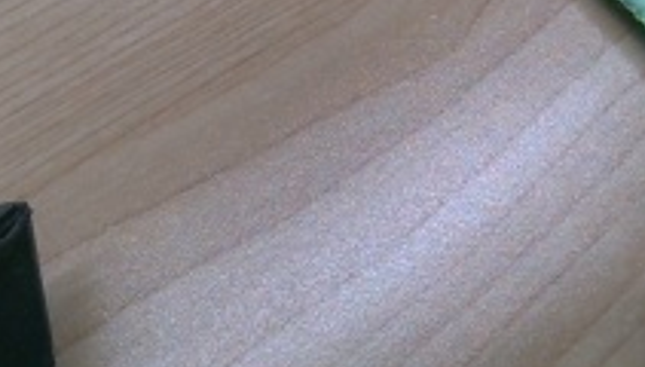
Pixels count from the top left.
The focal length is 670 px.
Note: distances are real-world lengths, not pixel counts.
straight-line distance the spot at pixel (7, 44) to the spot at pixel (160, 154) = 3.7 cm
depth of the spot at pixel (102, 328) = 9.6 cm
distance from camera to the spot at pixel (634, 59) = 11.9 cm
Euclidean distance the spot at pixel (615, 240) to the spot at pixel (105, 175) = 8.2 cm
